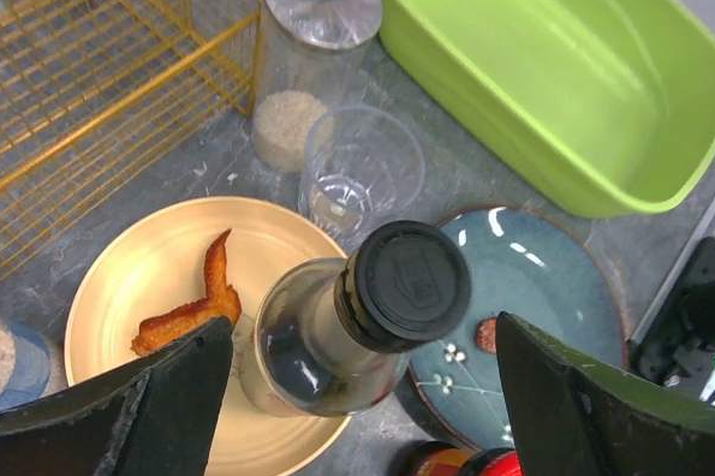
Horizontal move in the image needed to bring the bottle located at (339, 321) to the yellow plate located at (147, 273): left.
toward the yellow plate located at (147, 273), the camera-relative depth direction for the bottle located at (339, 321): farther
